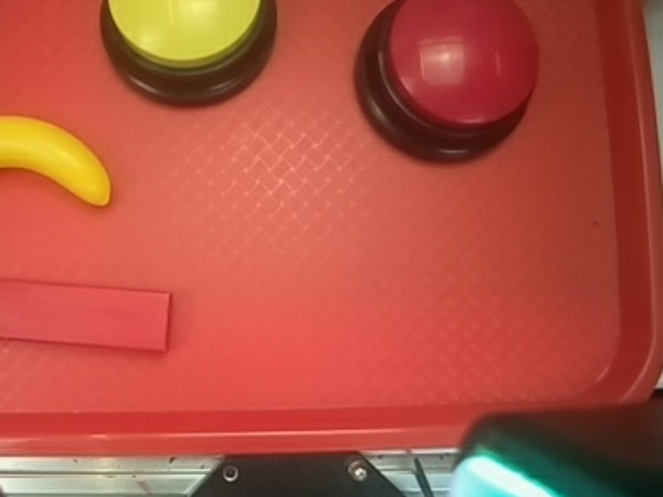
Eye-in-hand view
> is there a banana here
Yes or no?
Yes.
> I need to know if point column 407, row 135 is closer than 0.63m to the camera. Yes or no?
Yes.
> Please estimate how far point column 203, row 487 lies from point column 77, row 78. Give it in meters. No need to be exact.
0.21
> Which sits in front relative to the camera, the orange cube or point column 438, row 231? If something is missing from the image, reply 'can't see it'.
can't see it
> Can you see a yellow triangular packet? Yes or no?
No.
